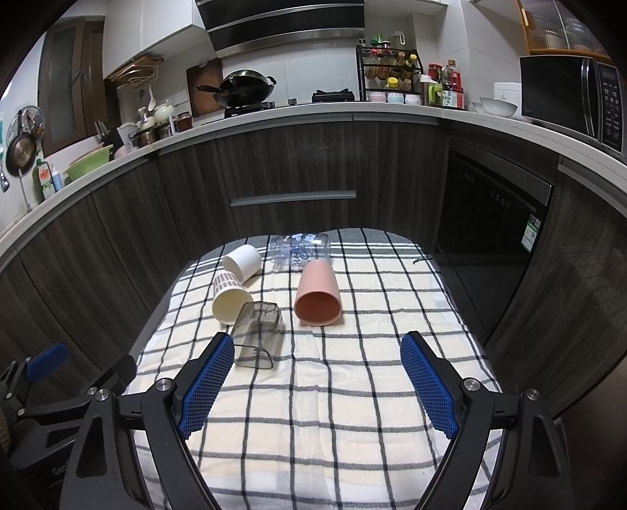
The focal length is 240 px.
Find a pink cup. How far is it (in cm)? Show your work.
Pixel: (316, 305)
Edges: (318, 259), (318, 325)
Size in the image = 325 - 259 = 66 px
Physical size ≈ 11.7 cm
Distance from the camera = focal length · physical size / size in the image = 240 · 11.7 / 66 = 42.5 cm
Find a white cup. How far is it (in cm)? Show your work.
Pixel: (242, 261)
Edges: (234, 250), (252, 275)
Size in the image = √((252 - 234)² + (275 - 250)²) = 31 px
Physical size ≈ 6.4 cm
Distance from the camera = focal length · physical size / size in the image = 240 · 6.4 / 31 = 49.5 cm
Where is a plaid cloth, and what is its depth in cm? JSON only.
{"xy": [332, 427], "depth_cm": 25.4}
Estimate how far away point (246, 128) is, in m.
0.864
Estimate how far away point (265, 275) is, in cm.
51.5
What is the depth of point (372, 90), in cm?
95.9
